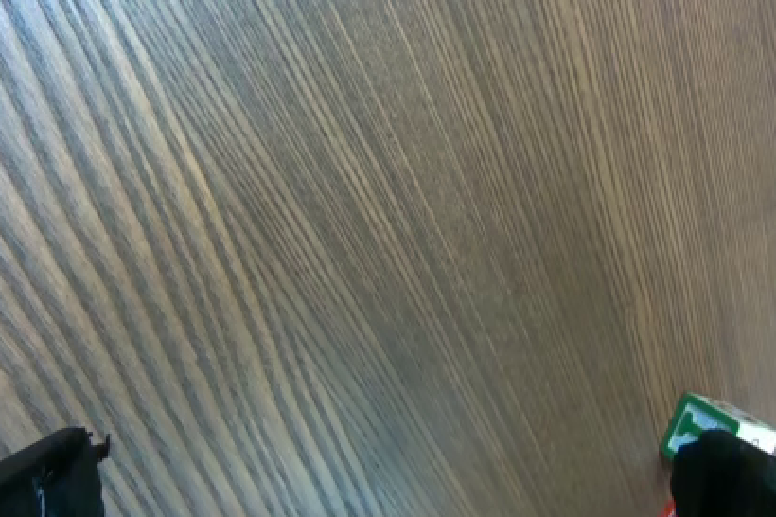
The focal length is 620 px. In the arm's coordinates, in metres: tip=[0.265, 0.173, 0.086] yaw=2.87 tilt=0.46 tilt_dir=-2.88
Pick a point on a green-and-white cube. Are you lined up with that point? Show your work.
Green-and-white cube: pixel (705, 413)
Spot straight below the gripper: (265, 284)
Error right in the picture ≈ 0.184 m
Error up in the picture ≈ -0.076 m
Picture right, in the arm's axes = (cos(yaw), sin(yaw)) = (cos(2.87), sin(2.87)) = (-0.963, 0.268)
Picture up, in the arm's axes = (-sin(yaw), cos(yaw)) = (-0.268, -0.963)
Move = error right * picture right + error up * picture up = 0.184 * (-0.963, 0.268) + (-0.076) * (-0.268, -0.963) = (-0.157, 0.122) m
Goal = tip + move = (0.265, 0.173) + (-0.157, 0.122) = (0.108, 0.295) m
Distance to move = sqrt((-0.157)^2 + 0.122^2) = 0.199 m
Lined up (within 0.02 m)? 0.199 >= 0.02, so no
